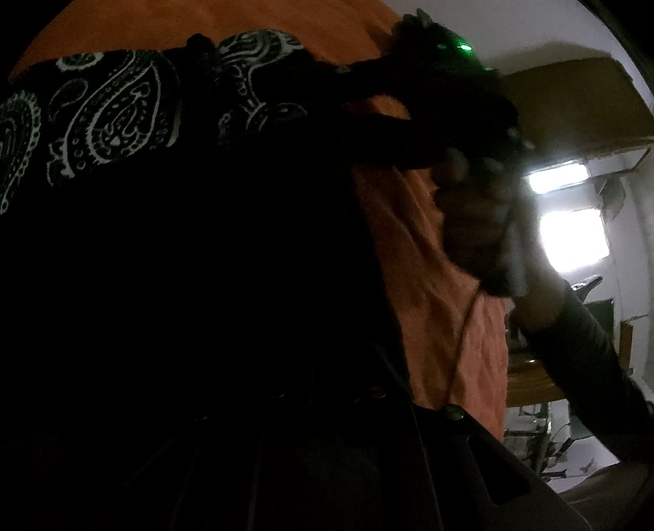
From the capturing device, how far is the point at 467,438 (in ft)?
0.19

